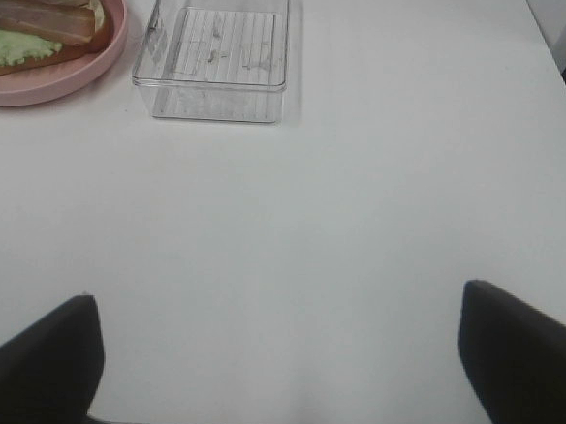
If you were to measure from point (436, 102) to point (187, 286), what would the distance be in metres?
0.293

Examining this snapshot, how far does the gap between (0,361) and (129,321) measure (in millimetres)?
262

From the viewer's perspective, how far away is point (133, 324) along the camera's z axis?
0.336 m

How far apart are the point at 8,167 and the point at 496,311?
1.356 feet

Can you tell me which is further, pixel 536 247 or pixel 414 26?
pixel 414 26

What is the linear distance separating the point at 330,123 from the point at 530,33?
0.868ft

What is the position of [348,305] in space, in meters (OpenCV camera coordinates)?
(0.047, 0.067, 0.350)

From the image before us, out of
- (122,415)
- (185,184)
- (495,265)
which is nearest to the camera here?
(122,415)

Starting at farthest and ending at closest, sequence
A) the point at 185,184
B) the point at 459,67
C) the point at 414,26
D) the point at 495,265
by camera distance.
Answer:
the point at 414,26 → the point at 459,67 → the point at 185,184 → the point at 495,265

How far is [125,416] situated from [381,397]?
0.161 metres

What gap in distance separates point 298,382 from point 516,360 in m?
0.238

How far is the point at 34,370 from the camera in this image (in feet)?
0.294

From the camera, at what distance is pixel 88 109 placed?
0.447 meters

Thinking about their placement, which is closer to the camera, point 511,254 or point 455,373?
point 455,373

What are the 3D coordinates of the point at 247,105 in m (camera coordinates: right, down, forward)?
(-0.031, -0.095, 0.426)

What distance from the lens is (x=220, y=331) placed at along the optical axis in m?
0.336

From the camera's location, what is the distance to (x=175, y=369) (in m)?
0.321

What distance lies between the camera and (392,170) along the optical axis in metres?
0.420

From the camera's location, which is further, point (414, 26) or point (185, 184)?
point (414, 26)

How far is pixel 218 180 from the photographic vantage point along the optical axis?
1.336 ft

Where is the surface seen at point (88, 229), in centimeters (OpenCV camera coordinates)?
(-15.1, 1.4, 37.6)

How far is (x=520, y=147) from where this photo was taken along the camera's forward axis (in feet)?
1.439

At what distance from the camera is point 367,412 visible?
1.022ft
